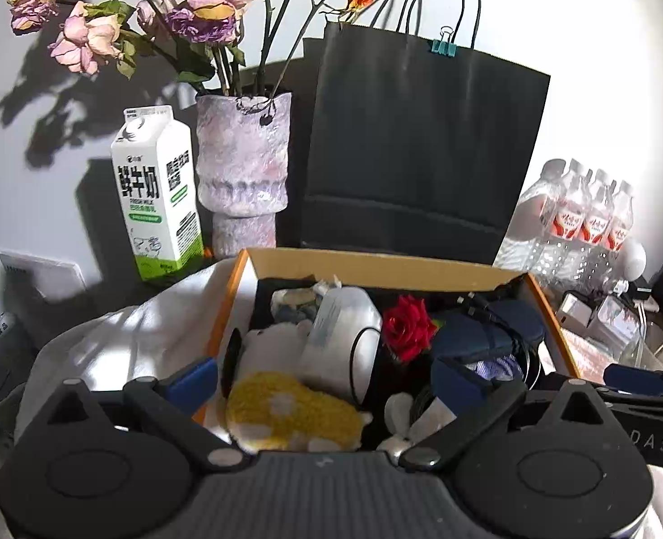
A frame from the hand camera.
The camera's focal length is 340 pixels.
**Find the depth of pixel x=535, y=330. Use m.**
0.295 m

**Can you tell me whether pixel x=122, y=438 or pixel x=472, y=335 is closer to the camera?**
Pixel x=122, y=438

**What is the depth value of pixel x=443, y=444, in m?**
0.064 m

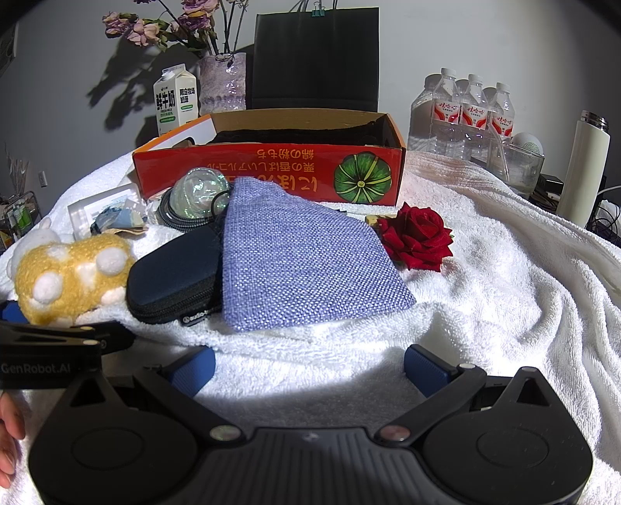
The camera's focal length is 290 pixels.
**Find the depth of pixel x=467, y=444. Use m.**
0.047 m

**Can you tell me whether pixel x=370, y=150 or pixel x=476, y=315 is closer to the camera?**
Pixel x=476, y=315

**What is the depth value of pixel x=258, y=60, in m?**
0.449 m

